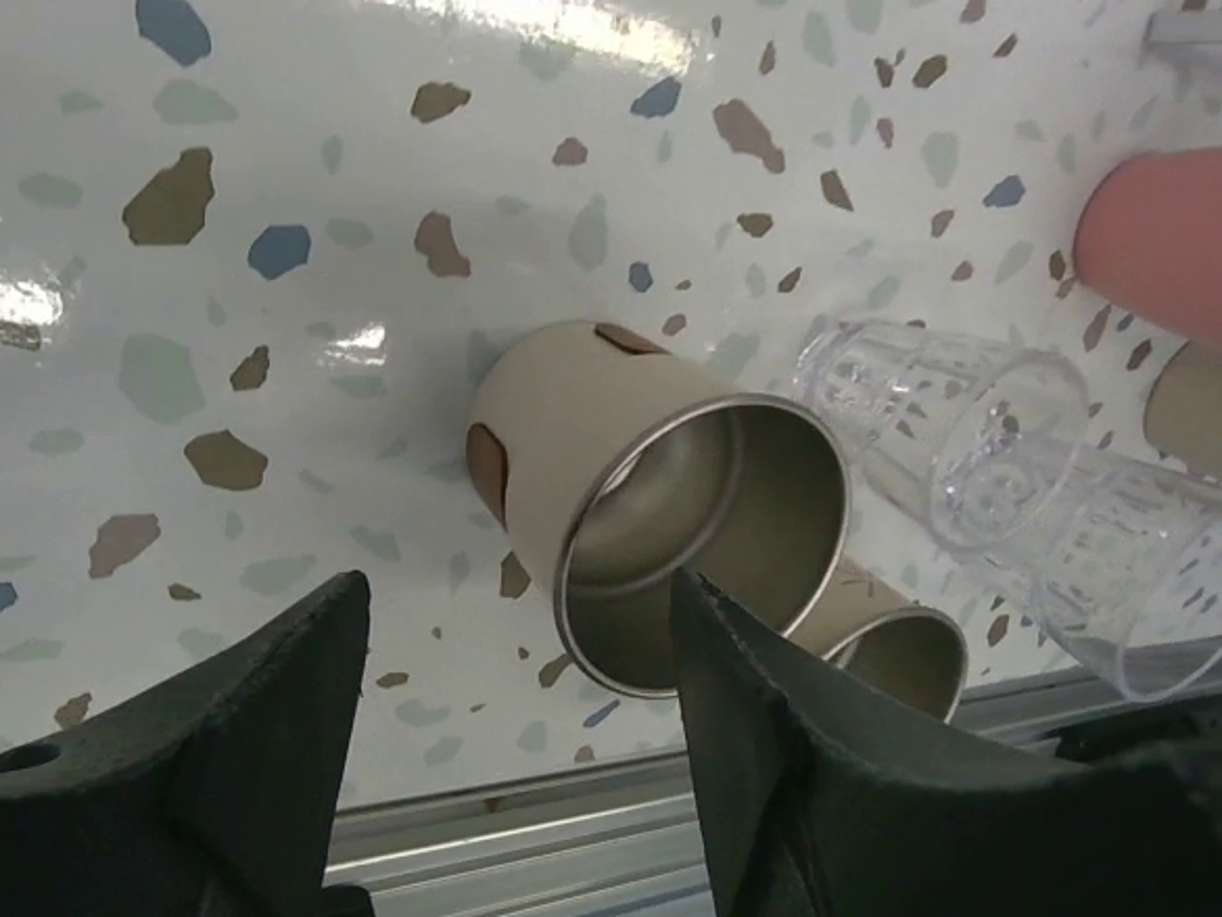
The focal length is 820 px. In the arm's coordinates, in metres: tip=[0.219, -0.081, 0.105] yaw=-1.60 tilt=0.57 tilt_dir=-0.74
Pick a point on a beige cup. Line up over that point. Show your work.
Beige cup: at (569, 433)
Spot straight below the gripper: (401, 404)
Error right in the picture ≈ 0.026 m
Error up in the picture ≈ 0.011 m, ignoring height (the point only appears below the landing spot because of the viewpoint)
Picture right, in the arm's axes = (cos(yaw), sin(yaw)) = (cos(-1.60), sin(-1.60)) = (-0.029, -1.000)
Picture up, in the arm's axes = (-sin(yaw), cos(yaw)) = (1.000, -0.029)
Move = error right × picture right + error up × picture up = 0.026 × (-0.029, -1.000) + 0.011 × (1.000, -0.029) = (0.010, -0.026) m
Target = tip + move = (0.219, -0.081) + (0.010, -0.026) = (0.229, -0.107) m
Length of the move = √(0.010² + (-0.026)²) = 0.028 m
Lined up before moving (within 0.02 m)? 0.028 ≥ 0.02, so no
